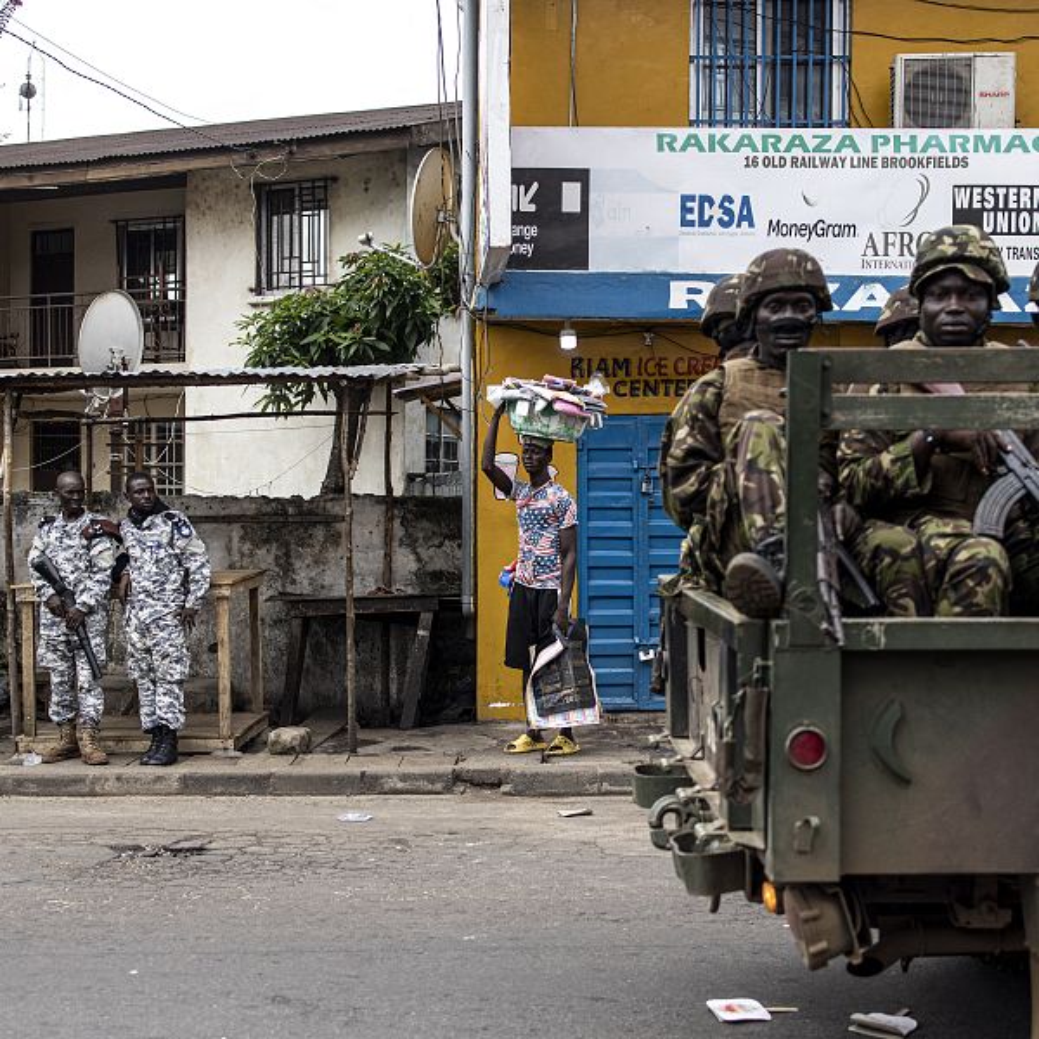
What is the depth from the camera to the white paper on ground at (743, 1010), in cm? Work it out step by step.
Edges: (710, 1011), (768, 1009)
Actual size across the line of sight ≈ 18.4 cm
Size in the image = √((768 − 710)² + (1011 − 1009)²) = 58 px
Focal length ≈ 1450 px
Distance from the camera = focal length × actual size ÷ size in the image = 1450 × 18.4 ÷ 58 = 460.0 cm
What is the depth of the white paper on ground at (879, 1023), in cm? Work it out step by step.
Edges: (849, 1023), (917, 1028)
Actual size across the line of sight ≈ 20.9 cm
Size in the image = √((917 − 849)² + (1028 − 1023)²) = 68 px
Distance from the camera = focal length × actual size ÷ size in the image = 1450 × 20.9 ÷ 68 = 445.7 cm
